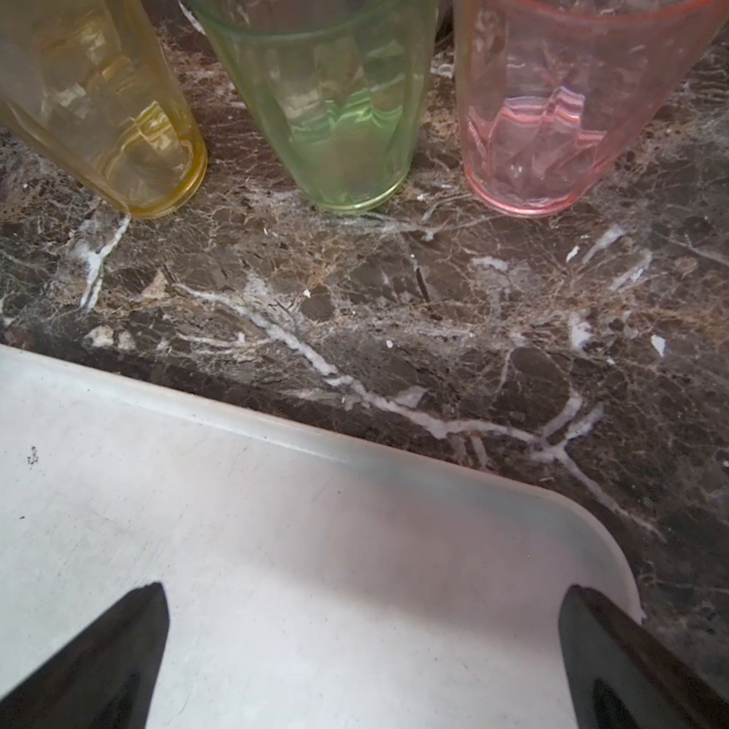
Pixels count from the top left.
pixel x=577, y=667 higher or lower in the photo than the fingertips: lower
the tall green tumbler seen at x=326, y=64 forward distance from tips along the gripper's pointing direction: 8.5 cm
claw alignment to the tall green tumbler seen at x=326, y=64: 0.8 cm to the left / 11.0 cm up
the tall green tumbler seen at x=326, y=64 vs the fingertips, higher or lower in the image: higher
